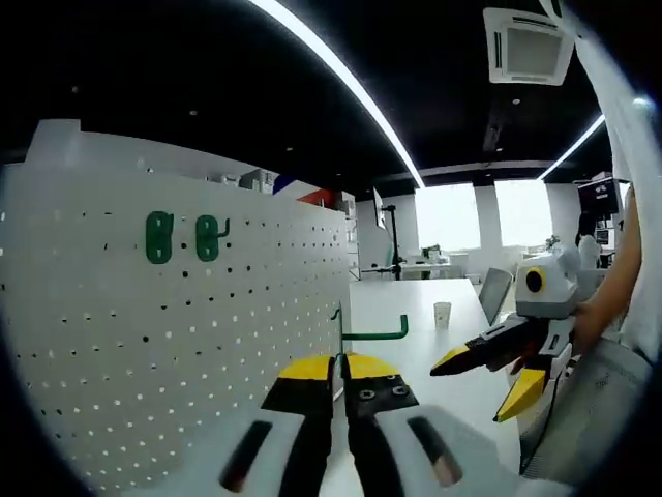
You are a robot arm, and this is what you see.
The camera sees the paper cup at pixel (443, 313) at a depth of seventy centimetres.
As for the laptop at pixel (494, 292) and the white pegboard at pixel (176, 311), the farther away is the laptop.
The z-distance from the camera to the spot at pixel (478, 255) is four hundred forty-nine centimetres.
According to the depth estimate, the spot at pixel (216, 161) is two hundred sixty-two centimetres from the camera.
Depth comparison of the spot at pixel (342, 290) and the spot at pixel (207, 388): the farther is the spot at pixel (342, 290).
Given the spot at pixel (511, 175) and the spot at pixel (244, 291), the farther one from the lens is the spot at pixel (511, 175).
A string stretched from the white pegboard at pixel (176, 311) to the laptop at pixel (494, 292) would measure one hundred three centimetres.
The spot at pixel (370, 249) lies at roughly five hundred twenty-one centimetres from the camera.
